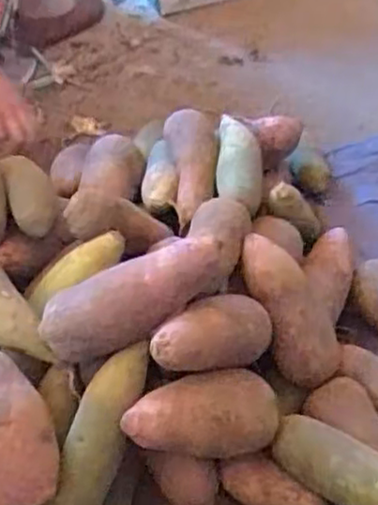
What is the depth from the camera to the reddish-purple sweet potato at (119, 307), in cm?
63.7
